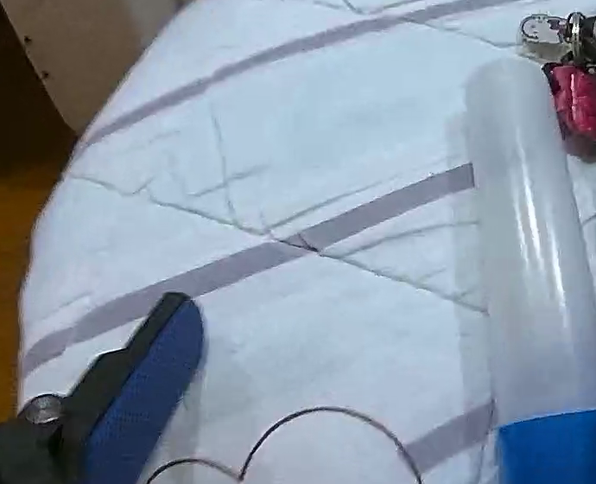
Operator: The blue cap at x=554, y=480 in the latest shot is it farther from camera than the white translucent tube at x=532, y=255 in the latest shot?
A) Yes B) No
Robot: B
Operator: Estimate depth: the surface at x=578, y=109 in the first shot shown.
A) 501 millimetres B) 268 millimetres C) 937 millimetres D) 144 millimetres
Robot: D
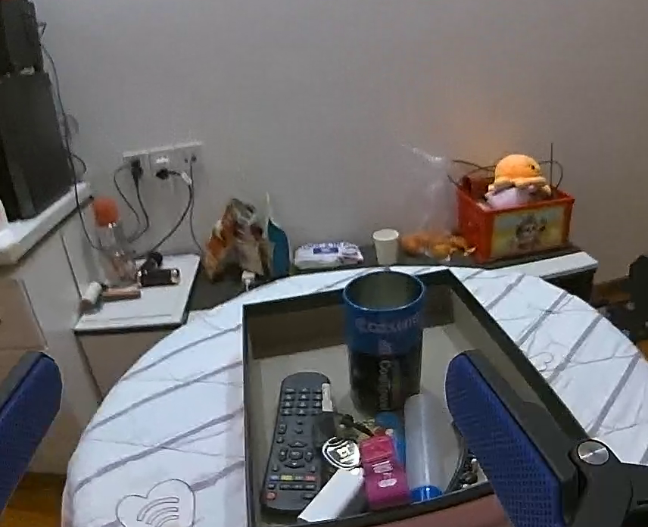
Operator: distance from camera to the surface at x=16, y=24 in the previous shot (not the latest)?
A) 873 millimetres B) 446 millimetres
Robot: A
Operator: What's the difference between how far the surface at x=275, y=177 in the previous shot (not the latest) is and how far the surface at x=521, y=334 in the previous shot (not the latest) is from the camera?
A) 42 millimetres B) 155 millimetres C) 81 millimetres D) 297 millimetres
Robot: A
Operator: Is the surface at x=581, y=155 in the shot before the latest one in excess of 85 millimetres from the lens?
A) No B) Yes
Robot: B
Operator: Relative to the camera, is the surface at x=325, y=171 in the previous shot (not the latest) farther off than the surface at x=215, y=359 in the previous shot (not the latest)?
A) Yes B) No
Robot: A
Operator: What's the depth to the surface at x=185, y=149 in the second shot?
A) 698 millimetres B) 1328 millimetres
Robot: B
